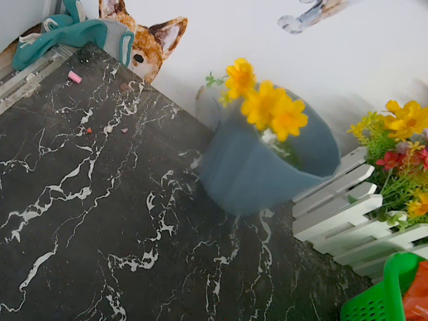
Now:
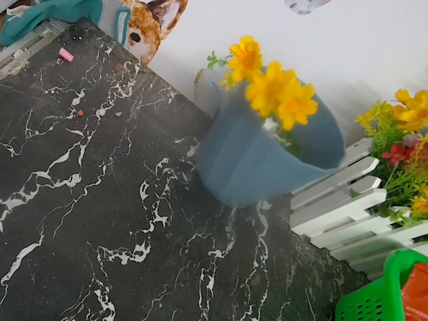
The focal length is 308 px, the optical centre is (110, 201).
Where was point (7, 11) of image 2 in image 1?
[19, 38]
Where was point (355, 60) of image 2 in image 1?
[347, 74]
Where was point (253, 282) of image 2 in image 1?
[258, 287]
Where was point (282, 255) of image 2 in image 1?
[286, 260]
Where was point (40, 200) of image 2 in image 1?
[53, 211]
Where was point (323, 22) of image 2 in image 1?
[314, 40]
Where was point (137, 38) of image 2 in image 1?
[140, 59]
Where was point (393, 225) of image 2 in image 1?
[392, 229]
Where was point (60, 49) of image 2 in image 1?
[69, 72]
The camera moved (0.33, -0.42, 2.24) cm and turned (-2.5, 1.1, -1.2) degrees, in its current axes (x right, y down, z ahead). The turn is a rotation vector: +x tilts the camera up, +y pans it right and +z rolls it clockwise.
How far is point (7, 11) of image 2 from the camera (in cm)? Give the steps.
Match in image 1: (19, 38)
Lens distortion: small, but non-square pixels can throw off triangulation
Depth by eye ≈ 44.0 cm
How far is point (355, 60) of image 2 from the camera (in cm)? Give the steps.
Match in image 1: (347, 74)
Lens distortion: small, but non-square pixels can throw off triangulation
Depth by eye ≈ 37.9 cm
